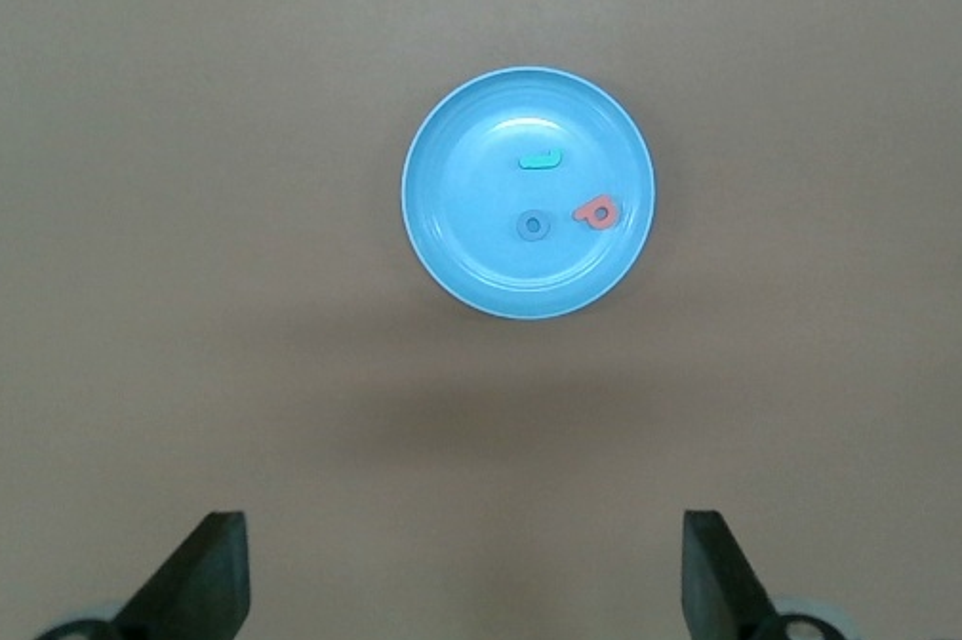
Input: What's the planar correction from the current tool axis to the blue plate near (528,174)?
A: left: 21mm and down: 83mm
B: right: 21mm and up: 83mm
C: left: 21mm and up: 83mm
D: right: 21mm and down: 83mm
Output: B
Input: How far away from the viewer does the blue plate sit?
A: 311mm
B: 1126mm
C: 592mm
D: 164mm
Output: C
